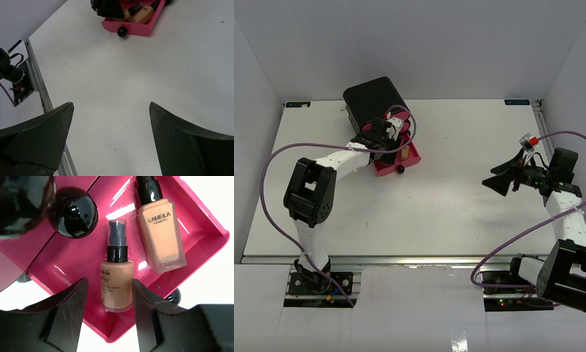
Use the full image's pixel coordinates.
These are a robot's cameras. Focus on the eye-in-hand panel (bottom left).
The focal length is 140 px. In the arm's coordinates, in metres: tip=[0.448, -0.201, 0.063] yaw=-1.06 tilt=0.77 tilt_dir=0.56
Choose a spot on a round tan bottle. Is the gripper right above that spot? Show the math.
Round tan bottle: pixel (116, 282)
Going straight down, the gripper lands at: (109, 281)
Error right in the picture ≈ 0.008 m
Error up in the picture ≈ 0.000 m
Picture right, in the arm's axes = (cos(yaw), sin(yaw)) = (cos(-1.06), sin(-1.06)) = (0.489, -0.872)
Picture up, in the arm's axes = (-sin(yaw), cos(yaw)) = (0.872, 0.489)
Move = error right · picture right + error up · picture up = 0.008 · (0.489, -0.872) + 0.000 · (0.872, 0.489) = (0.004, -0.007) m
New position = tip + move = (0.448, -0.201) + (0.004, -0.007) = (0.452, -0.208) m
Distance to move = √(0.004² + (-0.007)²) = 0.008 m
Lined up (within 0.02 m)? 0.008 < 0.02, so yes
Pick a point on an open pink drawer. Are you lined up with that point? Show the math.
Open pink drawer: pixel (69, 268)
Going straight down, the gripper lands at: (109, 281)
Error right in the picture ≈ -0.051 m
Error up in the picture ≈ 0.010 m
Picture right, in the arm's axes = (cos(yaw), sin(yaw)) = (cos(-1.06), sin(-1.06)) = (0.489, -0.872)
Picture up, in the arm's axes = (-sin(yaw), cos(yaw)) = (0.872, 0.489)
Move = error right · picture right + error up · picture up = -0.051 · (0.489, -0.872) + 0.010 · (0.872, 0.489) = (-0.016, 0.049) m
New position = tip + move = (0.448, -0.201) + (-0.016, 0.049) = (0.432, -0.152) m
Distance to move = √((-0.016)² + 0.049²) = 0.052 m
Lined up (within 0.02 m)? 0.052 ≥ 0.02, so no
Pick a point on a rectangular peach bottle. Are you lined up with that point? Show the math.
Rectangular peach bottle: pixel (161, 234)
Going straight down, the gripper lands at: (109, 281)
Error right in the picture ≈ 0.053 m
Error up in the picture ≈ 0.047 m
Picture right, in the arm's axes = (cos(yaw), sin(yaw)) = (cos(-1.06), sin(-1.06)) = (0.489, -0.872)
Picture up, in the arm's axes = (-sin(yaw), cos(yaw)) = (0.872, 0.489)
Move = error right · picture right + error up · picture up = 0.053 · (0.489, -0.872) + 0.047 · (0.872, 0.489) = (0.067, -0.023) m
New position = tip + move = (0.448, -0.201) + (0.067, -0.023) = (0.515, -0.224) m
Distance to move = √(0.067² + (-0.023)²) = 0.071 m
Lined up (within 0.02 m)? 0.071 ≥ 0.02, so no
